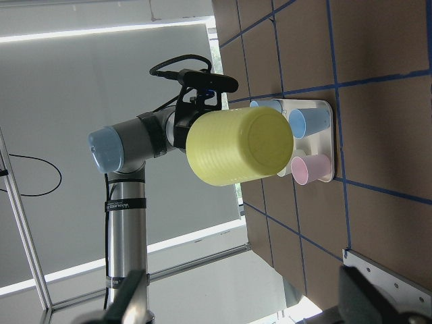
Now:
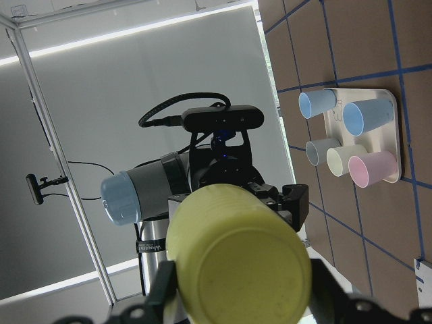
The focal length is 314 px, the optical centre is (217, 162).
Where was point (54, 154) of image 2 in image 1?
out of view
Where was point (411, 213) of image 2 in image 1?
[341, 209]
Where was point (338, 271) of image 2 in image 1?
[276, 271]
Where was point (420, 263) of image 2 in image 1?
[348, 252]
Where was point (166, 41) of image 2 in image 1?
[119, 46]
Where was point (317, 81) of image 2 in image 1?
[266, 93]
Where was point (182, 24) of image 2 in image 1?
[136, 32]
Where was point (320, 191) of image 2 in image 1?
[263, 195]
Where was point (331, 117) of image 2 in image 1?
hidden
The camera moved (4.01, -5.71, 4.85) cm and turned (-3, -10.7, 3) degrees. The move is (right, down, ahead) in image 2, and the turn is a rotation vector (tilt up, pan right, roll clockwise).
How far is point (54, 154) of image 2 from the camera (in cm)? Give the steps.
In image 1: out of view, so can't triangulate
Depth by eye: about 120.2 cm
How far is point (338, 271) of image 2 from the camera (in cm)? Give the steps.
In image 1: (276, 271)
Lens distortion: small
Corrected for the turn = (276, 271) rotated by (3, 10.7, -3) degrees = (344, 253)
Shift in y = 253 - 271 = -18 px
Pixels from centre = 253 - 162 = 91 px
Depth = (focal length * move down - pixels from centre * move ahead) / shift = (314 * (-5.71) - 91 * 4.85) / (-18) = (-1792.94 - 441.35) / (-18) = -2234.29 / (-18) = 124.1 cm
